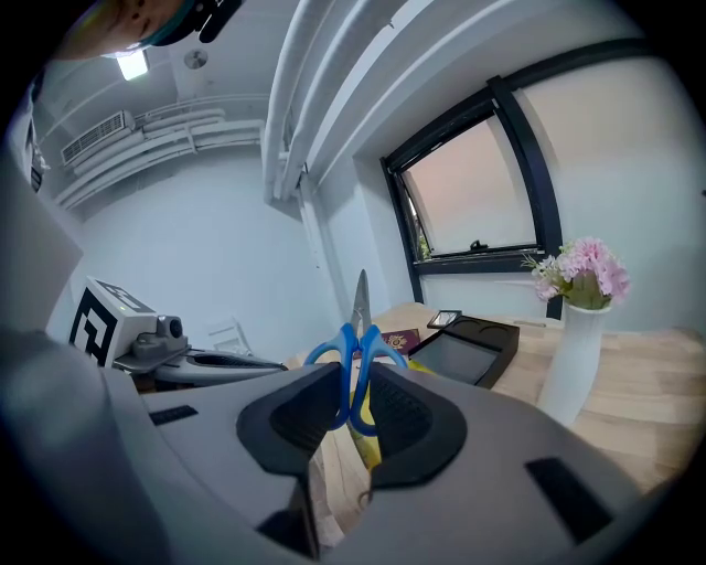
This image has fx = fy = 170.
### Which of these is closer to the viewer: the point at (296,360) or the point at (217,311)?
the point at (296,360)

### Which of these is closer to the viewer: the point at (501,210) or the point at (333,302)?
the point at (501,210)

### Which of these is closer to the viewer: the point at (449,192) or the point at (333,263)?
the point at (449,192)

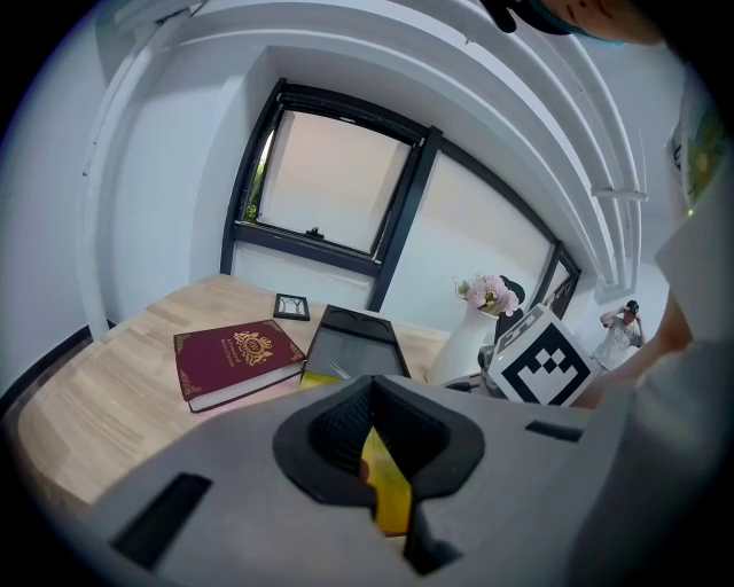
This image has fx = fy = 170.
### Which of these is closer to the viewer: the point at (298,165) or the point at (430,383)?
the point at (430,383)

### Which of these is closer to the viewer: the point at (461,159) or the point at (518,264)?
the point at (461,159)

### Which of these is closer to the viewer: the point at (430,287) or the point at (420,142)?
the point at (420,142)

